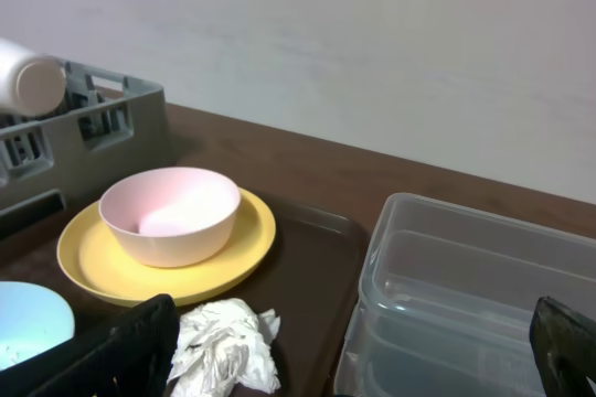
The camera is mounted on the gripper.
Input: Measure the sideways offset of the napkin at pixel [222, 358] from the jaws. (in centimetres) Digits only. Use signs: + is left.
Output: 8.2
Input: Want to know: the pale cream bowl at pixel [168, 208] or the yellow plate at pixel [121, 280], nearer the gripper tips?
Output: yellow plate
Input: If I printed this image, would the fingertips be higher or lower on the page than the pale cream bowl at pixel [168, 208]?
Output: lower
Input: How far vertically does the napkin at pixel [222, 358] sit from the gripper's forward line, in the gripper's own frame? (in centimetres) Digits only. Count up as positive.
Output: -11.6
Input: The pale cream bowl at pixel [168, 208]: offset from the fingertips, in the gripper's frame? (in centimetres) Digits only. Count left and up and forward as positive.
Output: (18.7, -9.1, 25.3)
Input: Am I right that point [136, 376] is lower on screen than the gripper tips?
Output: yes
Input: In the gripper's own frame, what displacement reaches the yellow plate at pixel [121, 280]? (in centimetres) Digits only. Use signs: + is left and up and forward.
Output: (19.0, -11.4, 16.6)
